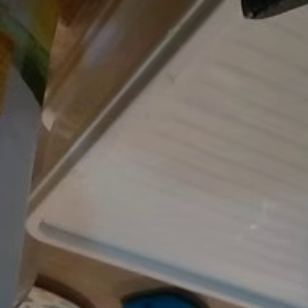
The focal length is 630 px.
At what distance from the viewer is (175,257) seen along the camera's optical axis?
26.9 cm

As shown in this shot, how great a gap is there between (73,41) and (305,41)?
10.3 centimetres

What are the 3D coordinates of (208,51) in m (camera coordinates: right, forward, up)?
(0.014, 0.164, 0.026)

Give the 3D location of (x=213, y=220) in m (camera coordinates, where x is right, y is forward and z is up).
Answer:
(0.021, 0.243, -0.024)

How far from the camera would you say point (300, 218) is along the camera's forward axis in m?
0.238

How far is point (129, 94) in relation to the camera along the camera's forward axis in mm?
179

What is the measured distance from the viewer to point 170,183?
22.3cm

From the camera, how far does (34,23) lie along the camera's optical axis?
162 millimetres

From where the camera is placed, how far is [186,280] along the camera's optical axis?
0.284 m

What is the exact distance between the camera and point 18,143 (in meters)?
0.140

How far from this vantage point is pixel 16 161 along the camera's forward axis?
0.137 metres

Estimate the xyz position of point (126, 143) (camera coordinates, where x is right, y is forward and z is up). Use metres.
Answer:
(-0.009, 0.199, 0.003)

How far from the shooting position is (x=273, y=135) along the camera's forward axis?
200mm
